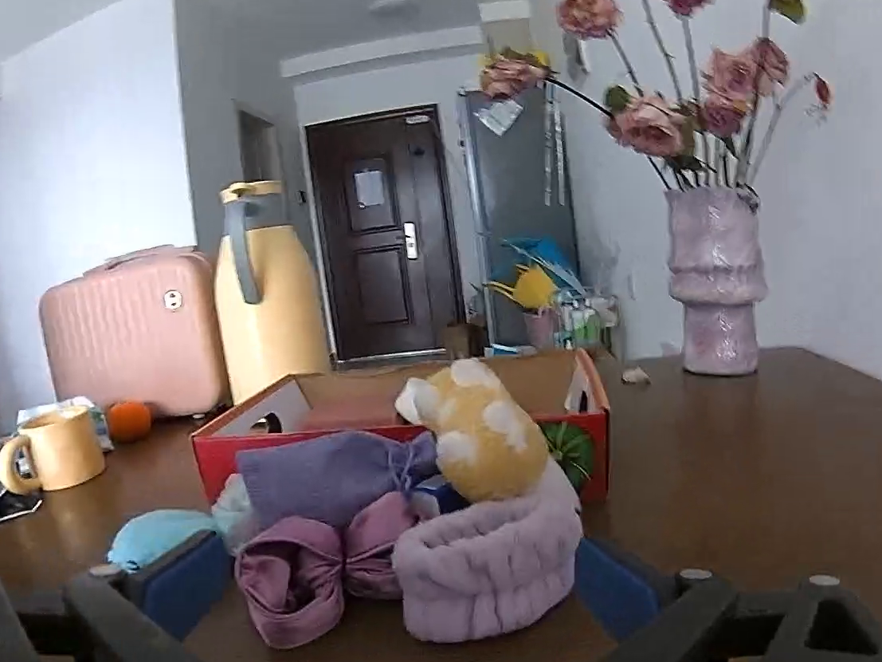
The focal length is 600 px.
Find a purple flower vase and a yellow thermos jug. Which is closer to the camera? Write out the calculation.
Purple flower vase: pixel (718, 263), depth ≈ 64.6 cm
Yellow thermos jug: pixel (266, 281), depth ≈ 71.3 cm
Compare the depths: 64.6 < 71.3
Answer: purple flower vase
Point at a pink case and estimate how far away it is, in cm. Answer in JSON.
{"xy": [133, 329], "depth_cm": 79.0}
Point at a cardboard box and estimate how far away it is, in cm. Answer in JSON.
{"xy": [554, 386], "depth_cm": 62.1}
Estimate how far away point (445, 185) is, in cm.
482.0
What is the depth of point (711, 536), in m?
0.341
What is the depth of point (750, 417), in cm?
53.2
